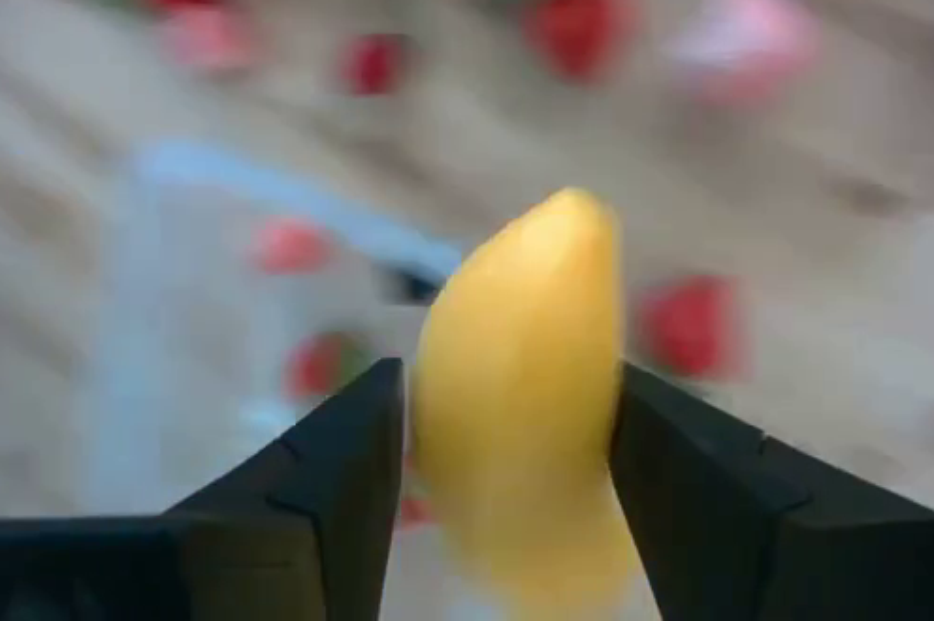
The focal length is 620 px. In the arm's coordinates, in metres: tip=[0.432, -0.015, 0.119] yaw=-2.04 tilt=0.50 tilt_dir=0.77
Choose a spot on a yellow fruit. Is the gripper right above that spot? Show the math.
Yellow fruit: pixel (518, 360)
Where the gripper would land: (517, 387)
Offset right in the picture ≈ 0.006 m
Offset up in the picture ≈ 0.010 m
Picture right, in the arm's axes = (cos(yaw), sin(yaw)) = (cos(-2.04), sin(-2.04)) = (-0.452, -0.892)
Picture up, in the arm's axes = (-sin(yaw), cos(yaw)) = (0.892, -0.452)
Move = offset right · picture right + offset up · picture up = 0.006 · (-0.452, -0.892) + 0.010 · (0.892, -0.452) = (0.006, -0.010) m
Goal = tip + move = (0.432, -0.015) + (0.006, -0.010) = (0.438, -0.025) m
Length of the move = √(0.006² + (-0.010)²) = 0.012 m
Lined up (within 0.02 m)? 0.012 < 0.02, so yes
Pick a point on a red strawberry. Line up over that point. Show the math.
Red strawberry: pixel (577, 19)
Where the gripper would land: (517, 387)
Offset right in the picture ≈ -0.020 m (as if seen from straight overhead; perspective puts the point's pixel right of the landing spot)
Offset up in the picture ≈ 0.081 m
Picture right, in the arm's axes = (cos(yaw), sin(yaw)) = (cos(-2.04), sin(-2.04)) = (-0.452, -0.892)
Picture up, in the arm's axes = (-sin(yaw), cos(yaw)) = (0.892, -0.452)
Move = offset right · picture right + offset up · picture up = -0.020 · (-0.452, -0.892) + 0.081 · (0.892, -0.452) = (0.081, -0.019) m
Goal = tip + move = (0.432, -0.015) + (0.081, -0.019) = (0.513, -0.034) m
Length of the move = √(0.081² + (-0.019)²) = 0.083 m
Lined up before moving (within 0.02 m)? 0.083 ≥ 0.02, so no
